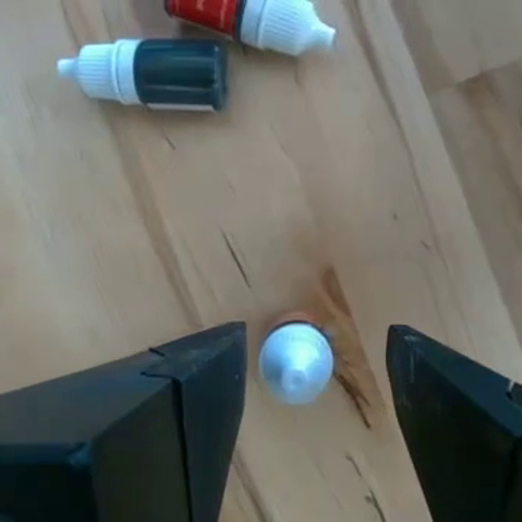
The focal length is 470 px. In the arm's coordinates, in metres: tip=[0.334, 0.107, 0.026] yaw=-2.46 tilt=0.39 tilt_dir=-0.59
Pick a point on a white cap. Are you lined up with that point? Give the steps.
White cap: pixel (296, 357)
Going straight down, the gripper lands at: (325, 331)
Error right in the picture ≈ -0.007 m
Error up in the picture ≈ -0.005 m
Picture right, in the arm's axes = (cos(yaw), sin(yaw)) = (cos(-2.46), sin(-2.46)) = (-0.777, -0.630)
Picture up, in the arm's axes = (-sin(yaw), cos(yaw)) = (0.630, -0.777)
Move = error right * picture right + error up * picture up = -0.007 * (-0.777, -0.630) + (-0.005) * (0.630, -0.777) = (0.002, 0.008) m
New position = tip + move = (0.334, 0.107) + (0.002, 0.008) = (0.336, 0.115) m
Length of the move = sqrt(0.002^2 + 0.008^2) = 0.008 m
Lined up (within 0.02 m)? 0.008 < 0.02, so yes
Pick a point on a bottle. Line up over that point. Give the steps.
Bottle: pixel (155, 73)
Going straight down, the gripper lands at: (325, 331)
Error right in the picture ≈ -0.044 m
Error up in the picture ≈ 0.068 m
Picture right, in the arm's axes = (cos(yaw), sin(yaw)) = (cos(-2.46), sin(-2.46)) = (-0.777, -0.630)
Picture up, in the arm's axes = (-sin(yaw), cos(yaw)) = (0.630, -0.777)
Move = error right * picture right + error up * picture up = -0.044 * (-0.777, -0.630) + 0.068 * (0.630, -0.777) = (0.077, -0.025) m
New position = tip + move = (0.334, 0.107) + (0.077, -0.025) = (0.411, 0.082) m
Length of the move = sqrt(0.077^2 + (-0.025)^2) = 0.081 m
Lined up to begin with (within 0.02 m)? 0.081 >= 0.02, so no
